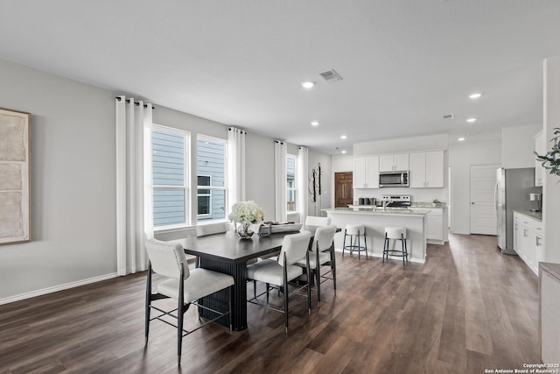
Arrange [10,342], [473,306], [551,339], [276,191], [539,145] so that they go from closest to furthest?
[551,339], [10,342], [473,306], [539,145], [276,191]

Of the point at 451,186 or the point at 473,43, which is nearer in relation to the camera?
the point at 473,43

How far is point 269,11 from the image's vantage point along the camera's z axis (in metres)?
2.19

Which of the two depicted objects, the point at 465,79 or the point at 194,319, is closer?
the point at 194,319

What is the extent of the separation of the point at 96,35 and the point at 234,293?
274cm

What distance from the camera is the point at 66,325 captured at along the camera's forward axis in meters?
2.58

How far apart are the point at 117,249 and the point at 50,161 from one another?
4.80 ft

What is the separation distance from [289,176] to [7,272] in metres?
6.36

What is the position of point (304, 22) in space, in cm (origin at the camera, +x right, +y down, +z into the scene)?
(22, -142, 231)

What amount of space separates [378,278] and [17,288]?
4.59 m

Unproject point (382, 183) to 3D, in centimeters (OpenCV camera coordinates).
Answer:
(282, -10, 734)

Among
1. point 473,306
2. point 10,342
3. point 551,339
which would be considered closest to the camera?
point 551,339

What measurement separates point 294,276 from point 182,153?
351cm

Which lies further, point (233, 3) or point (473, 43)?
point (473, 43)

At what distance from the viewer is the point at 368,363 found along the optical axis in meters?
1.99

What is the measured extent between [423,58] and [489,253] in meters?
4.67

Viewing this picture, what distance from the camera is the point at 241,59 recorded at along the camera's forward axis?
2971 mm

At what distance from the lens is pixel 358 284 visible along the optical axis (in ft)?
12.1

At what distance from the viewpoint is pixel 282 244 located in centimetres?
259

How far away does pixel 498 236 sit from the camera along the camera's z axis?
19.5 feet

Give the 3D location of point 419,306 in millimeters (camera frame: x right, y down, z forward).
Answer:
(1543, 1326, 2961)

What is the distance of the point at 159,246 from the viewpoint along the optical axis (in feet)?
6.90

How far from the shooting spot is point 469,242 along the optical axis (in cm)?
670
